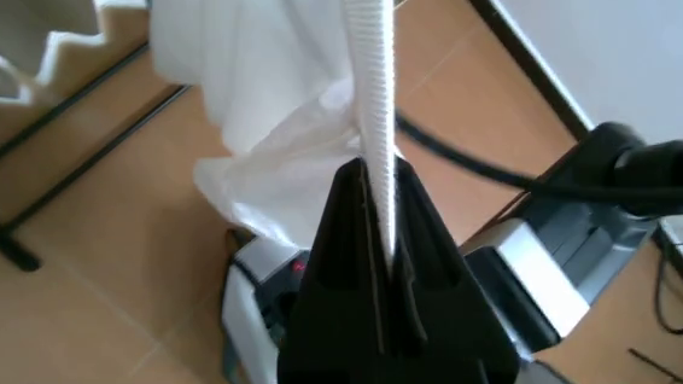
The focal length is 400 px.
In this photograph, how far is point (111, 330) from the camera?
1105 mm

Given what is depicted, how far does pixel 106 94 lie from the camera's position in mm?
1147

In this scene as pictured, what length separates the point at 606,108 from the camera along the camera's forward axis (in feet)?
4.861

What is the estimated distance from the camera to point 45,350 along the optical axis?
3.478ft

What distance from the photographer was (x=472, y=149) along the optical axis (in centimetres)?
150.0

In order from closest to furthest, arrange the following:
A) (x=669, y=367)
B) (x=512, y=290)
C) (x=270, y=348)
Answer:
(x=512, y=290) < (x=270, y=348) < (x=669, y=367)

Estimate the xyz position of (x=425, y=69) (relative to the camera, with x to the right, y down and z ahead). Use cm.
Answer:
(31.4, -45.9, 147.2)

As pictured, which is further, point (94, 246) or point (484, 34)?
point (484, 34)

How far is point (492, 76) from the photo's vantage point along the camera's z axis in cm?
156.1

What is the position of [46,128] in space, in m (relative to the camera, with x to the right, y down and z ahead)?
(-0.822, -0.177, 1.097)

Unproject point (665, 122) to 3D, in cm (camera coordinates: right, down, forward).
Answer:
(113.8, -24.4, 136.4)

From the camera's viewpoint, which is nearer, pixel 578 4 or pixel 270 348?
pixel 270 348

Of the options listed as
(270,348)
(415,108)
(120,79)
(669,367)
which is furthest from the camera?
(669,367)

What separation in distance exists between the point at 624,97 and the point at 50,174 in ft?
6.157

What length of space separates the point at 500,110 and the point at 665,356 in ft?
4.215

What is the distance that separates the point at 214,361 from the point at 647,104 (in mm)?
1668

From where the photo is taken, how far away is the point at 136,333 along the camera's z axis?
44.14 inches

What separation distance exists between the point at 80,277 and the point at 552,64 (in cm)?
175.1

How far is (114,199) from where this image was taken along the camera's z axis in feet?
3.714

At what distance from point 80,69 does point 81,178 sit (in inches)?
12.42

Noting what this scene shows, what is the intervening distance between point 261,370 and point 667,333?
177.6 cm

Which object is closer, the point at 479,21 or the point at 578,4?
the point at 578,4

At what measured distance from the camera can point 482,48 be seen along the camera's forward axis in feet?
5.113
